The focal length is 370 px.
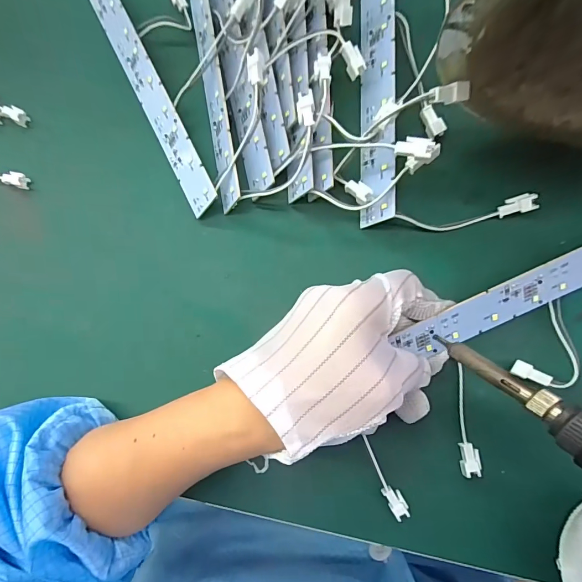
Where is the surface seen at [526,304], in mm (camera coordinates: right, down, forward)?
(132, 11, 229)

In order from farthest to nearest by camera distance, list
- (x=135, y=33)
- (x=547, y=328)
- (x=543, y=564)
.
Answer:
(x=135, y=33) → (x=547, y=328) → (x=543, y=564)

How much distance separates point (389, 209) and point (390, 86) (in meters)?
0.076

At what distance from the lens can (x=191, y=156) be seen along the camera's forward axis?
10.02 inches

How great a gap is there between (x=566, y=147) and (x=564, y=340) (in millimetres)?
114

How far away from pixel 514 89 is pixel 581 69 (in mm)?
33

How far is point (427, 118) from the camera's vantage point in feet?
0.853

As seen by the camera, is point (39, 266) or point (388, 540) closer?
point (388, 540)

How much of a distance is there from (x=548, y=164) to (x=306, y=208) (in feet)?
0.475

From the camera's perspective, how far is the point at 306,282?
9.87 inches

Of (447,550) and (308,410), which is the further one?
(447,550)

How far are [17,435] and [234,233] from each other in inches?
7.01

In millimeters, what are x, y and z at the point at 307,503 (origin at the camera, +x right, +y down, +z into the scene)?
(10, 137, 221)

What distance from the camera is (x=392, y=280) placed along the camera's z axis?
194 mm

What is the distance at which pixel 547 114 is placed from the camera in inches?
9.62

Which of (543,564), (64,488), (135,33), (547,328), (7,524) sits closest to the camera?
(7,524)

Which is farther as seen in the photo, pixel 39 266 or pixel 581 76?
pixel 39 266

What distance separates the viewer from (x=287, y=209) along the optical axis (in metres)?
0.261

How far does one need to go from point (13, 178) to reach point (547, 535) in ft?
1.330

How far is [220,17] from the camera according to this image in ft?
0.885

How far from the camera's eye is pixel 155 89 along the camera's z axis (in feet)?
0.873

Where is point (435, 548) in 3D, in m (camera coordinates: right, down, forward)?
(0.082, 0.149, 0.204)

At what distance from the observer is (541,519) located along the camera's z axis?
0.651 feet
